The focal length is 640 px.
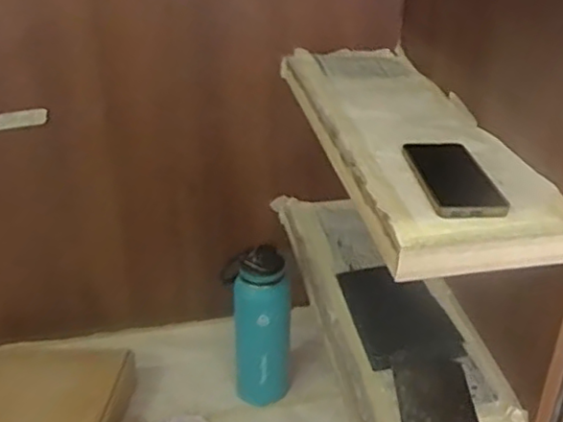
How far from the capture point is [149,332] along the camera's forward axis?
50.89 inches

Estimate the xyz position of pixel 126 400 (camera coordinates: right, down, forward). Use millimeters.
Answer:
(-240, 302, 1092)

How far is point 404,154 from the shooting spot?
2.450 ft

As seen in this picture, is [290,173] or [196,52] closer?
[196,52]

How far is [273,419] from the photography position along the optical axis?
43.01 inches

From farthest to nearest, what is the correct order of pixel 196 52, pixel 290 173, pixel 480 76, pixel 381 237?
1. pixel 290 173
2. pixel 196 52
3. pixel 480 76
4. pixel 381 237

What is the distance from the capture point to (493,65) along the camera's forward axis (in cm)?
76.9

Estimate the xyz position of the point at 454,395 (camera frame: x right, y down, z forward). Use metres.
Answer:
(0.223, 0.240, 0.808)

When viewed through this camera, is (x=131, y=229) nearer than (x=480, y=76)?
No

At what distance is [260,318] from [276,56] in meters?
0.438

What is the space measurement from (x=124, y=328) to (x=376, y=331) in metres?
0.613

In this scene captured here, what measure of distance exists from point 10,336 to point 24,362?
0.218 metres

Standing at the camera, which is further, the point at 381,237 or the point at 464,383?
the point at 464,383

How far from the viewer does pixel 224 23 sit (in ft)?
3.490

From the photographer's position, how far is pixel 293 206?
123.4cm

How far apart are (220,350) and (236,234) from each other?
0.725 feet

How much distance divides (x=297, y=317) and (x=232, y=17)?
61.9cm

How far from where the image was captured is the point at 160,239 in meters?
1.269

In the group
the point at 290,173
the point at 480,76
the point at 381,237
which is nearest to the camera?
the point at 381,237

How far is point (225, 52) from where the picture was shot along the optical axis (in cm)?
108.8

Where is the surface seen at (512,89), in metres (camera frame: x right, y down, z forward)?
(0.275, -0.146, 0.735)

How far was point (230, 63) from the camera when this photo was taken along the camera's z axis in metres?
1.105

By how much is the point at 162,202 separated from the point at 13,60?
331 millimetres
